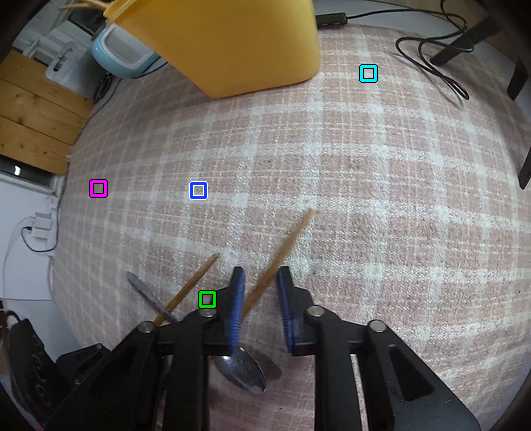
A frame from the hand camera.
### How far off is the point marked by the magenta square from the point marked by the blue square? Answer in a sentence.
The real-world distance between the point marked by the blue square and the point marked by the magenta square is approximately 21.4 centimeters.

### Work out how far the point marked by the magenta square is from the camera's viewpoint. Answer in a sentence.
The depth of the point marked by the magenta square is 23.6 centimeters.

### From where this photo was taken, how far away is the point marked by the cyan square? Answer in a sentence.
The point marked by the cyan square lies at roughly 12.4 centimeters from the camera.

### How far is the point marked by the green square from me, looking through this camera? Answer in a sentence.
The point marked by the green square sits 14.2 centimeters from the camera.

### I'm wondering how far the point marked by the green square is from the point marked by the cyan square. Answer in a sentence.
The point marked by the cyan square and the point marked by the green square are 23.0 centimeters apart.

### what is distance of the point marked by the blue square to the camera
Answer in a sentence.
The point marked by the blue square is at a depth of 15.9 centimeters.

